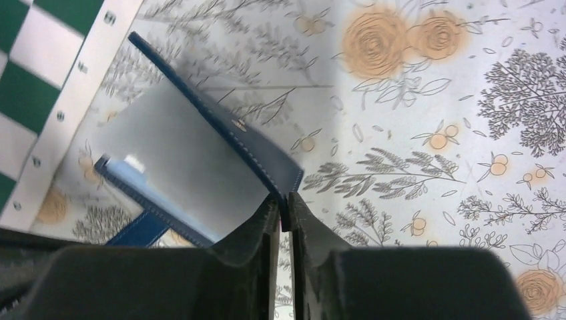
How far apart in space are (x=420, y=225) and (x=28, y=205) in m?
0.280

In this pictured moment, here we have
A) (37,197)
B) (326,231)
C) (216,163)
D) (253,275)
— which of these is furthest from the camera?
(37,197)

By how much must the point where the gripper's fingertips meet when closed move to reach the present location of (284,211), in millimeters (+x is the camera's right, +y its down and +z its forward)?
(0, 3, -23)

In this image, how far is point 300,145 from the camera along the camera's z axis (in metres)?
0.196

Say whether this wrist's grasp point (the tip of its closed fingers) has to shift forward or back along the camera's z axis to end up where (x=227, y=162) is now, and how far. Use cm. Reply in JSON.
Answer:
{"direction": "forward", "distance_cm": 3.1}

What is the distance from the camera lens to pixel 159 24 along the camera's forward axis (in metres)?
0.182

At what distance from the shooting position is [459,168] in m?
0.199

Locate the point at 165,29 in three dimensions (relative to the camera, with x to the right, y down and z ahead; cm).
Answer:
(-7.7, -8.5, 18.3)

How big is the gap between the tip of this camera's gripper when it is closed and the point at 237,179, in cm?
4.4

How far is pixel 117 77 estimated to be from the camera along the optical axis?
0.188 m

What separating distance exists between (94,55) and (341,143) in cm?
17.1

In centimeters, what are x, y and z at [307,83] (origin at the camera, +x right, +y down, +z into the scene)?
(1.4, -5.2, 18.9)

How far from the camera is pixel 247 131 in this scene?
0.606ft

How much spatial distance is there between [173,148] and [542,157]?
24.8 cm

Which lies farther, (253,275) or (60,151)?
(60,151)

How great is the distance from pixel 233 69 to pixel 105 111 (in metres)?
0.092

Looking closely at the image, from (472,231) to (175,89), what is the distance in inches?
8.98

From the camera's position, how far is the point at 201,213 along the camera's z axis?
0.183 meters

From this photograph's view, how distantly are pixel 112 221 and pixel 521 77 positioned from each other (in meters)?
0.297

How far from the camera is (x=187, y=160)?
0.180 metres

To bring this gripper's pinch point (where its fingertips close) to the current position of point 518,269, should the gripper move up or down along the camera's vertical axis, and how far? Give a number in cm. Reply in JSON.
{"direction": "down", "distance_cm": 6.1}

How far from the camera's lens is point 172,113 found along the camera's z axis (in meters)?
0.183

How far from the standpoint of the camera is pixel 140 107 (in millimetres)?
189

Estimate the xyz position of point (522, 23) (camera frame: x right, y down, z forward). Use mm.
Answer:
(151, -90, 182)

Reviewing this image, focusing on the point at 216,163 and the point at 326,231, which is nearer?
the point at 326,231

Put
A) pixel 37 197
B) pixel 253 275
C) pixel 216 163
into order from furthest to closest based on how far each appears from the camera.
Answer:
pixel 37 197 > pixel 216 163 > pixel 253 275
